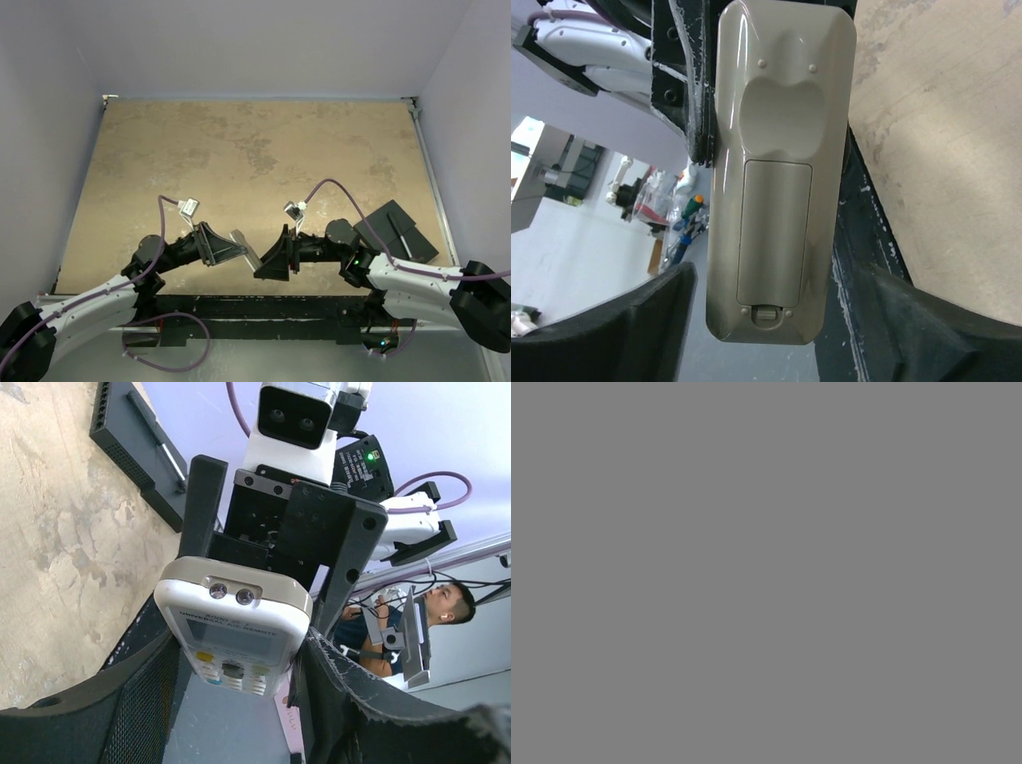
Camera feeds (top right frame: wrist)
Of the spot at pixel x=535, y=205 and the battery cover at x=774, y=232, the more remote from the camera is the spot at pixel x=535, y=205.
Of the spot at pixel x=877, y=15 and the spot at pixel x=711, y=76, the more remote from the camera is the spot at pixel x=877, y=15.
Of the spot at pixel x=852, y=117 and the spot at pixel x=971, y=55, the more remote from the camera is the spot at pixel x=852, y=117.
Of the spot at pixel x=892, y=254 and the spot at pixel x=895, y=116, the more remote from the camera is the spot at pixel x=895, y=116.
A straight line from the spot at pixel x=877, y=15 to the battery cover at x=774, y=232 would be 42.6 cm long.
